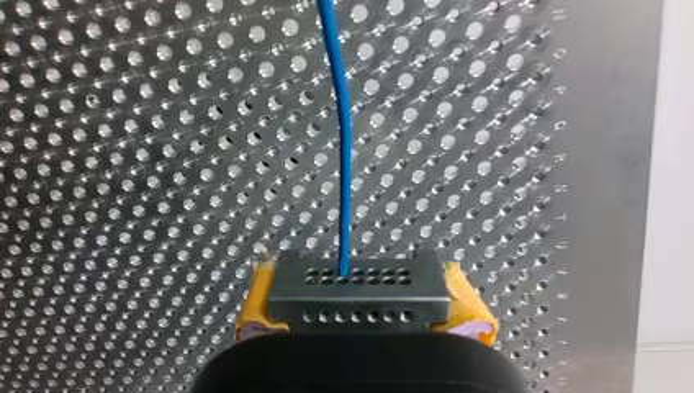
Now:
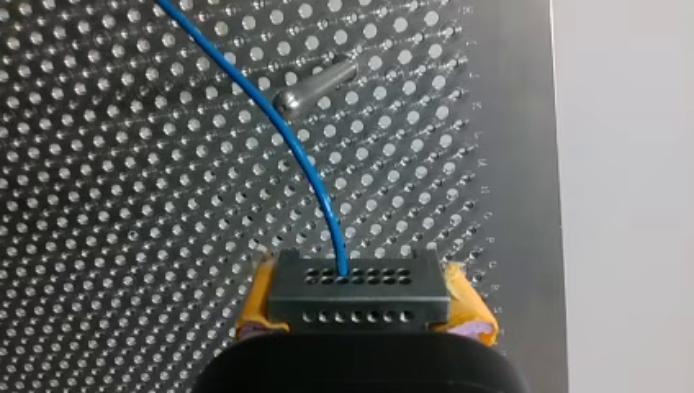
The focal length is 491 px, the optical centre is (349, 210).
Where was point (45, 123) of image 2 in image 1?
out of view
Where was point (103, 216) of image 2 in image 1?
[53, 77]
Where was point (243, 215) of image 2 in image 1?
[228, 67]
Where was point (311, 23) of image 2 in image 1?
out of view
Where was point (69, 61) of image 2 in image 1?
out of view
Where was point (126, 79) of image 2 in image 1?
out of view
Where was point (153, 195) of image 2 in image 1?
[111, 44]
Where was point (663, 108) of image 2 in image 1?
out of view
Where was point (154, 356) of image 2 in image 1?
[132, 258]
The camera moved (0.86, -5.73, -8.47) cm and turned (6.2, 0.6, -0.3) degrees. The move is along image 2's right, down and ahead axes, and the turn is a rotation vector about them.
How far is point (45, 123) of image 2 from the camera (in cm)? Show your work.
In image 1: out of view, so can't triangulate
Depth by eye: about 38.6 cm
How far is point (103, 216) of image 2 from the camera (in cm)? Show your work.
In image 1: (53, 77)
Lens distortion: small
With the camera's turn undone = (53, 77) rotated by (-6.2, -0.6, 0.3) degrees = (53, 130)
Disparity in y = 130 - 216 = -86 px
Pixels from centre = 130 - 210 = -80 px
Depth = (focal length * move down - pixels from centre * move ahead) / disparity = (491 * (-5.73) - (-80) * (-8.47)) / (-86) = (-2813.43 - 677.6) / (-86) = -3491.03 / (-86) = 40.6 cm
